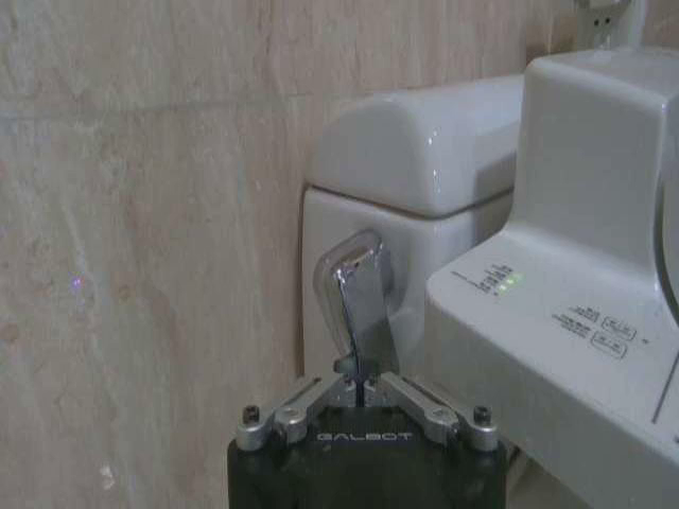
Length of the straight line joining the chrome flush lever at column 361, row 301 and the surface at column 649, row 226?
0.146 meters

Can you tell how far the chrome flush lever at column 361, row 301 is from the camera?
0.203 meters

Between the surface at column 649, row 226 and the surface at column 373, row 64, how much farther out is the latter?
0.219 meters

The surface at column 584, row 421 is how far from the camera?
0.129 meters

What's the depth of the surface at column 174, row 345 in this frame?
0.268 meters

